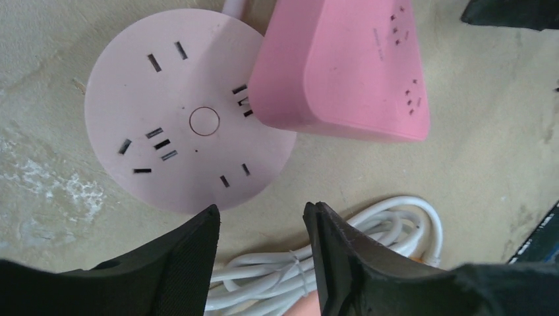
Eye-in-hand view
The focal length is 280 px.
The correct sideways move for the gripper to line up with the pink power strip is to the right.
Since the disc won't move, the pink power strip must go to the left in the image to meet it.
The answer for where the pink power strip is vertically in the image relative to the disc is up.
